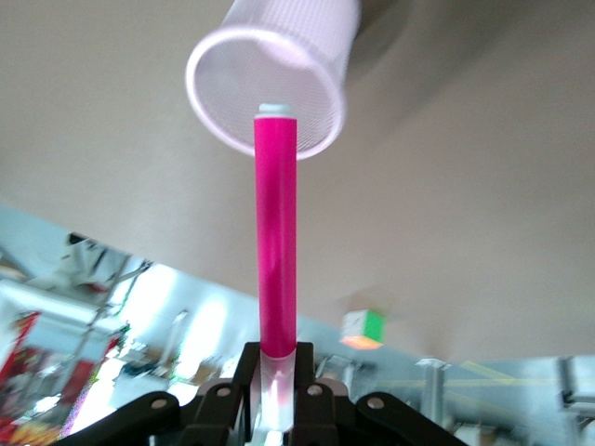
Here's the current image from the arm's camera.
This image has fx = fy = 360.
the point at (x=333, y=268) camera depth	590 mm.
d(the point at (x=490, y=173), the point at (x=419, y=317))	438 mm.
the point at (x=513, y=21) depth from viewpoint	223 mm.
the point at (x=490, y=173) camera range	337 mm.
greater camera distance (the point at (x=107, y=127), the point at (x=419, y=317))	The point at (x=419, y=317).
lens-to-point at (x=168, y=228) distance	586 mm.
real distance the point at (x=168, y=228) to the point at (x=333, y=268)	276 mm.
